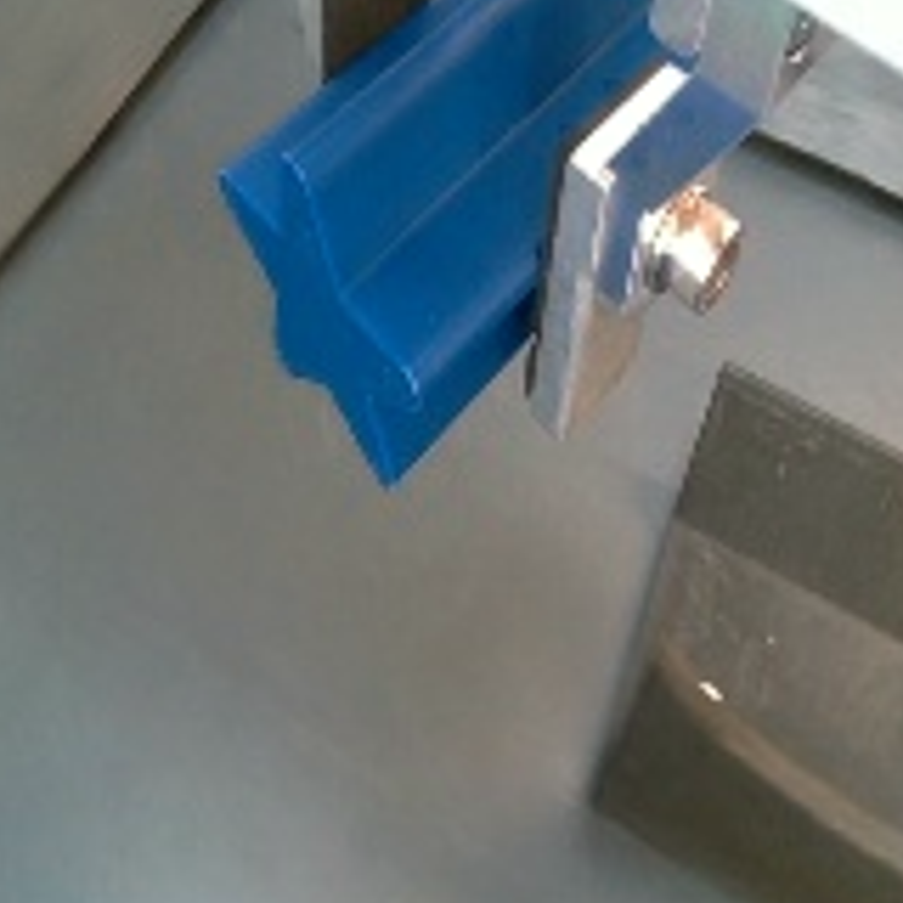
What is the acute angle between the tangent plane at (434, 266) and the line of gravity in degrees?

77°

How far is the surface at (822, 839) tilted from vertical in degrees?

0°

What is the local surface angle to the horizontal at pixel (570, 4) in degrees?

56°

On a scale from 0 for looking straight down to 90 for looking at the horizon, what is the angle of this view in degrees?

34°

